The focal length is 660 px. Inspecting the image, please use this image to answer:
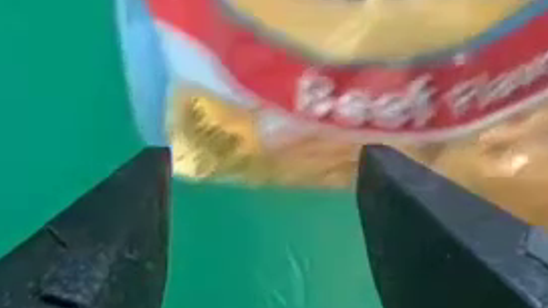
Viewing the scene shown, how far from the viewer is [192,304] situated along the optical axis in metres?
0.252

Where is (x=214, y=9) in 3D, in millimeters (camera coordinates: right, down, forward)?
(-12, -30, 132)

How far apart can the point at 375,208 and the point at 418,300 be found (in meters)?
0.018

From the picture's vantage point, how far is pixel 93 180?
27.9 centimetres

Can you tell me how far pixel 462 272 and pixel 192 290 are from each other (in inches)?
7.34

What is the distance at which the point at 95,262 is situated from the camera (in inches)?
2.68

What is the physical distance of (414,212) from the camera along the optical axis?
8.9 cm

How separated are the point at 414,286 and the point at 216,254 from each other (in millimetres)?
166

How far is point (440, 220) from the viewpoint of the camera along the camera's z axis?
0.082 m

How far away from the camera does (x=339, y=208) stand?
239 millimetres

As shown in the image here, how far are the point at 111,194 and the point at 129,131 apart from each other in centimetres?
19.6

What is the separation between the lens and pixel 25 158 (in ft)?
0.966

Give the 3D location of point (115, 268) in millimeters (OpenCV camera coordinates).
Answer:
(-16, 12, 68)

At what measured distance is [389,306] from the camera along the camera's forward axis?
101 mm

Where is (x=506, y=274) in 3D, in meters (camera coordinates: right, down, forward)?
(0.023, 0.012, 0.070)

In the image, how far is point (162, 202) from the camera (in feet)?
0.295
